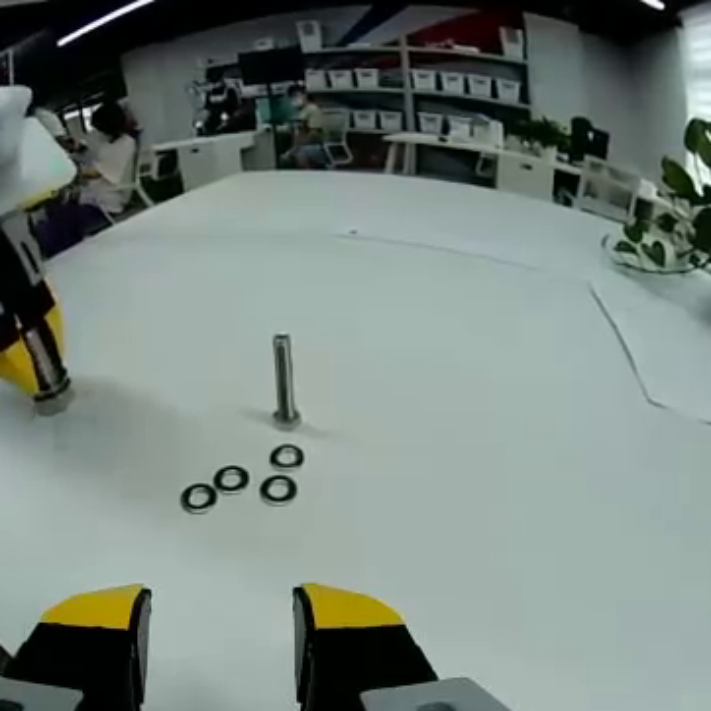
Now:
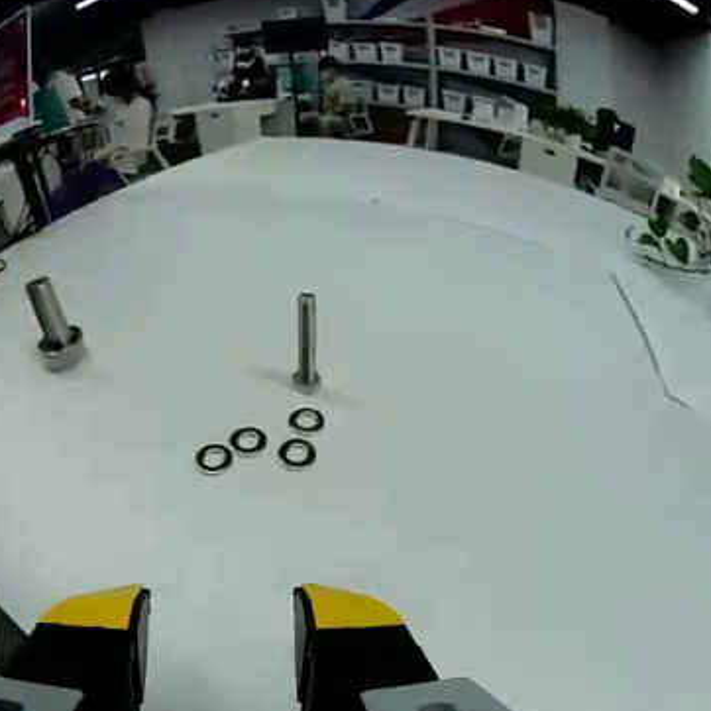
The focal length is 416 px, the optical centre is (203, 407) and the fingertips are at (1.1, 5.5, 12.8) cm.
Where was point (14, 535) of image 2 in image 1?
[8, 572]
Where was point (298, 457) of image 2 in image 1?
[280, 493]
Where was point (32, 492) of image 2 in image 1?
[25, 532]
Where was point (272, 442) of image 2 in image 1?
[254, 480]
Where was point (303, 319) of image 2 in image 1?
[279, 359]
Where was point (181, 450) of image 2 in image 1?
[167, 491]
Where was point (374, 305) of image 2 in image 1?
[351, 338]
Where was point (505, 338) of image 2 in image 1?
[483, 361]
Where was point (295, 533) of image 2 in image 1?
[281, 564]
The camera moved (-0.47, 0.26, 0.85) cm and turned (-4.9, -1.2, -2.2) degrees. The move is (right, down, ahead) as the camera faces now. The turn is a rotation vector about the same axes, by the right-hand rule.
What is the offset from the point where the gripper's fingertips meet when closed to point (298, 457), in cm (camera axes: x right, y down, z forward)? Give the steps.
In image 1: (280, 493)
Lens distortion: small
With the camera's turn undone = (280, 493) rotated by (4.9, 1.2, 2.2) degrees = (285, 460)
Shift in x = 285 - 298 = -13 px
Pixels from centre = 285 - 203 = 82 px
Depth = (focal length * move right - pixels from centre * move ahead) / shift = (416 * (-0.47) - 82 * 0.85) / (-13) = (-195.52 - 69.7) / (-13) = -265.22 / (-13) = 20.4 cm
Right of the camera = (x - centre x) * depth / focal length = (298 - 203) * 20.4 / 416 = 4.7 cm
Down from the camera = (y - centre y) * depth / focal length = (457 - 407) * 20.4 / 416 = 2.5 cm
From the fingertips = (right, down, depth) - fingertips = (4.7, 2.5, 20.4) - (1.1, 5.5, 12.8) = (3.6, -3.0, 7.6) cm
Between the fingers? no
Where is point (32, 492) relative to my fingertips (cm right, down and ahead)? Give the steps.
In image 1: (25, 532)
Lens distortion: too large to triangulate
Estimated depth ~ 21.8 cm
Right of the camera ~ -9.7 cm
Down from the camera ~ 4.8 cm
From the fingertips = (right, down, depth) - fingertips = (-9.7, 4.8, 21.8) - (1.1, 5.5, 12.8) = (-10.8, -0.7, 9.0) cm
Between the fingers? no
